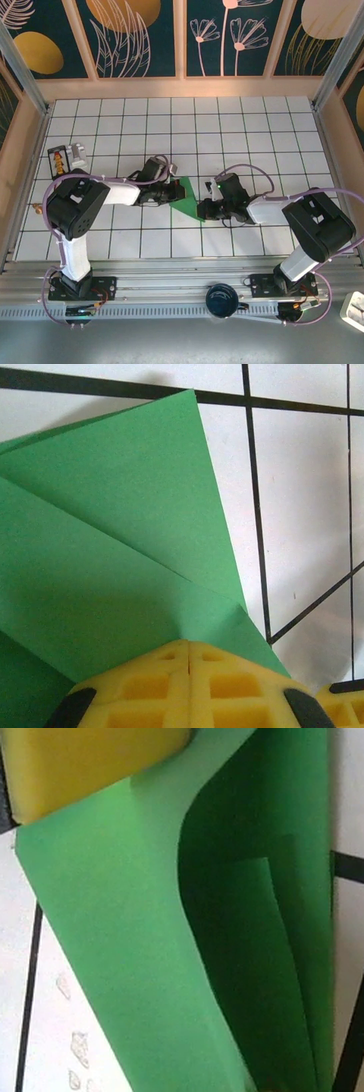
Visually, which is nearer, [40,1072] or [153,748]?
[153,748]

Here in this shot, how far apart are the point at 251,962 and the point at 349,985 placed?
0.017m

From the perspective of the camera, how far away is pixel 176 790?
10.7cm

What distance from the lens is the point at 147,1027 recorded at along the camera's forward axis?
0.119 meters

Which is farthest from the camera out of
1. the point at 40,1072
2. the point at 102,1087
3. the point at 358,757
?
the point at 40,1072

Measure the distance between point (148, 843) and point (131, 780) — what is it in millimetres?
15

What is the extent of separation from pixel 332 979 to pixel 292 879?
0.060 ft

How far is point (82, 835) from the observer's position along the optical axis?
0.135 meters

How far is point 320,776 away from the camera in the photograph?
0.085m

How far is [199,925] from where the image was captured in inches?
3.83

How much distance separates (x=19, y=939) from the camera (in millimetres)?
163

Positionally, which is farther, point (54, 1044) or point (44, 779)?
point (54, 1044)

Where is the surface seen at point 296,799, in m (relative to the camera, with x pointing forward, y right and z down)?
(0.087, 0.019, -0.019)

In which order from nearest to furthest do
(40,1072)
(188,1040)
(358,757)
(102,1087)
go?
(358,757) → (188,1040) → (102,1087) → (40,1072)

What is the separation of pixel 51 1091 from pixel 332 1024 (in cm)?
9.7

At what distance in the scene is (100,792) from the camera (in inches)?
5.07

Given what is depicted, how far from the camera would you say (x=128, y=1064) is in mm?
125

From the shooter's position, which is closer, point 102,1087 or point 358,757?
point 358,757

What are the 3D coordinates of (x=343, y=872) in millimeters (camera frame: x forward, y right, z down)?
(85, 27, -6)

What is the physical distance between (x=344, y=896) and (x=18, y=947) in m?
0.110

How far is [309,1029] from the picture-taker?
88 millimetres

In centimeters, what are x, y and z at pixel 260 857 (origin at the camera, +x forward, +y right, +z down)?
(9.0, 1.4, -0.9)
